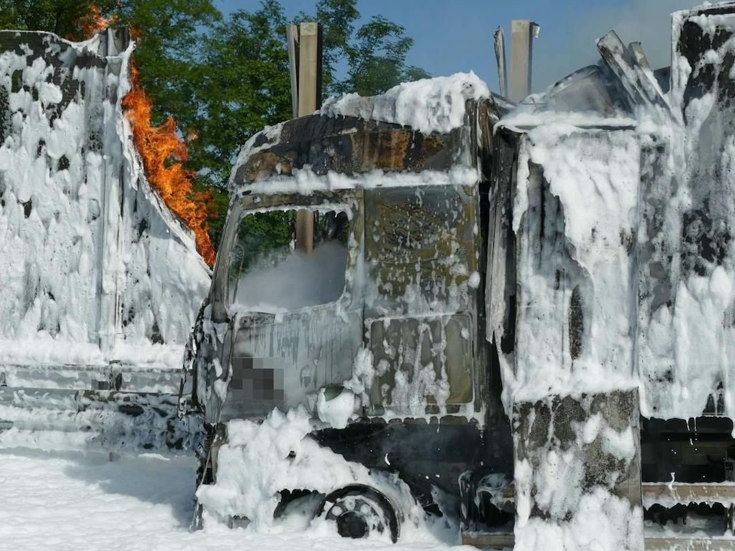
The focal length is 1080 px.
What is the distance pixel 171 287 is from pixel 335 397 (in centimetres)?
435

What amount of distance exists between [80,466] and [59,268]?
7.30 ft

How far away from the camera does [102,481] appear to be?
9054 mm

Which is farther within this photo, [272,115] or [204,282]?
[272,115]

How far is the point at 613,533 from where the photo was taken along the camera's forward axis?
602 centimetres

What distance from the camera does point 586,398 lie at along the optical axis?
6134mm

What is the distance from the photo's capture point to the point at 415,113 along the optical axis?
22.1 feet

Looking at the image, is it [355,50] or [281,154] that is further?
[355,50]

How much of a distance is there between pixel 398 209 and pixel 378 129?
0.55 m

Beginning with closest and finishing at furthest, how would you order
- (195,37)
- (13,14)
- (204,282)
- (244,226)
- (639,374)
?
(639,374) → (244,226) → (204,282) → (13,14) → (195,37)

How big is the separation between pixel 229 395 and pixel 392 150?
1.92m

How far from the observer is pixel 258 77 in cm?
3396

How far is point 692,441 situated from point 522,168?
74.1 inches

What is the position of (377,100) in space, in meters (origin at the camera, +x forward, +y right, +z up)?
(6.94, 0.07, 1.12)

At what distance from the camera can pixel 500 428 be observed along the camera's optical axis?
6631mm

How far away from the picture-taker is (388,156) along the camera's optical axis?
22.2 ft

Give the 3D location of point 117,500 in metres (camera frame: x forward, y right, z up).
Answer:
(8.29, -1.91, -1.72)

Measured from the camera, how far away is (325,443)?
690 centimetres

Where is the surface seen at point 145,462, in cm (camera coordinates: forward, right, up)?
(1030, -211, -178)

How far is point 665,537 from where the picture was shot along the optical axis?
6.06m

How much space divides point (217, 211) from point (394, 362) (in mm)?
23930

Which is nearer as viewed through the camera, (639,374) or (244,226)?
(639,374)

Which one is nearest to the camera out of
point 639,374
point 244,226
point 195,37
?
point 639,374
